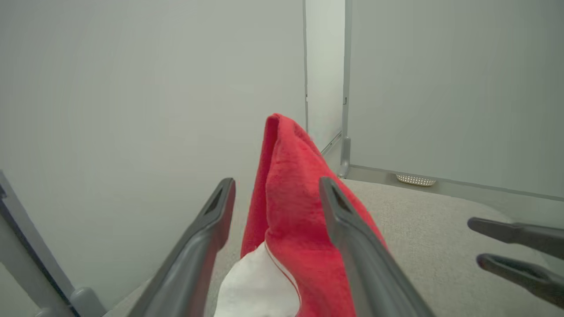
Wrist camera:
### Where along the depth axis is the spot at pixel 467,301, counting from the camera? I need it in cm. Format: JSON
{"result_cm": 24.6}

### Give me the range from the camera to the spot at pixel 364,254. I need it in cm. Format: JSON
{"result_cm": 6.9}

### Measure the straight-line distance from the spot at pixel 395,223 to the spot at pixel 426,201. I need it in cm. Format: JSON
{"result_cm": 12.2}

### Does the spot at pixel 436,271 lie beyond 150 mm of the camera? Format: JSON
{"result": true}

